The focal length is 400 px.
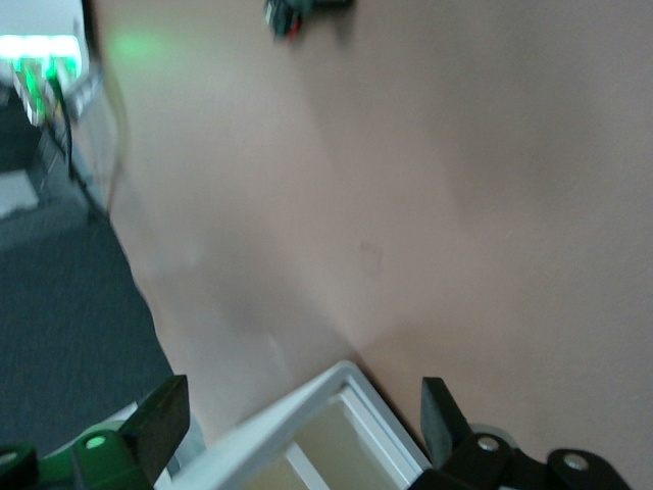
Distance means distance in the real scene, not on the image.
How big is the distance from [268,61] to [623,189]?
0.240m

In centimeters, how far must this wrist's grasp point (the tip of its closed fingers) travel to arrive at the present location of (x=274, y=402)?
34.1

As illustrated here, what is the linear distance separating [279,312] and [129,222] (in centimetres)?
31.7

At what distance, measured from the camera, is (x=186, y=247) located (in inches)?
19.14

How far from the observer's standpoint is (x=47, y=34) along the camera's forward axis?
0.425 meters

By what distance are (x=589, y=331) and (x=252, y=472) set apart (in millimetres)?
221

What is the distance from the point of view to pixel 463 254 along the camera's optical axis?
0.802 feet

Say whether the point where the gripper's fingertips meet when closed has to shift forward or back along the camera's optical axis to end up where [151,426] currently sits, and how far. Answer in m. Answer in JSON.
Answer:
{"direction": "back", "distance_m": 0.044}

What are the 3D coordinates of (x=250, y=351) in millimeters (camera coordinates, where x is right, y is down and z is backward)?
(-94, 122, -471)

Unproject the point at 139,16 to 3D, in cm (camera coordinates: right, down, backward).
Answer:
(-18.5, -22.6, -38.1)

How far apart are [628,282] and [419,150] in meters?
0.128

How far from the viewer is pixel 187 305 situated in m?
0.545

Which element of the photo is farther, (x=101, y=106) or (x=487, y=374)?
(x=101, y=106)

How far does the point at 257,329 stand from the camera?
1.448 feet

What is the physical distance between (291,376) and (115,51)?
406mm

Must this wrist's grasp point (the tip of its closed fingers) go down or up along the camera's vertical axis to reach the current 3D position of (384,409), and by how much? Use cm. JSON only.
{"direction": "down", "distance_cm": 7.3}

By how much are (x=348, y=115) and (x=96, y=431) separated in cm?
22.2

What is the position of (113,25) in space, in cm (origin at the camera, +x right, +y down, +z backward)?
(-22.9, -23.8, -41.6)

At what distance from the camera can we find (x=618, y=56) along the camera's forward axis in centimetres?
16.5

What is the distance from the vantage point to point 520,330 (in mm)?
237

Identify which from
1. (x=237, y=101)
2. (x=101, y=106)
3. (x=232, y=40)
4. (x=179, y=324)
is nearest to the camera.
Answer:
(x=232, y=40)

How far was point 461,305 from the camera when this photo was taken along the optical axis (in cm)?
25.9

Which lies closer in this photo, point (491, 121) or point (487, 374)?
point (491, 121)

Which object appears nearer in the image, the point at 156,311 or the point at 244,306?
the point at 244,306

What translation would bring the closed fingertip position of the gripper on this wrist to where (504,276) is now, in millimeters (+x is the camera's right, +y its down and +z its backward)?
(113, -46, -68)

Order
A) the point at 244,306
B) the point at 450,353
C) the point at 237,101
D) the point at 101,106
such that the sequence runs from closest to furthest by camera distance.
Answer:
the point at 450,353
the point at 237,101
the point at 244,306
the point at 101,106

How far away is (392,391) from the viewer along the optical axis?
1.095 ft
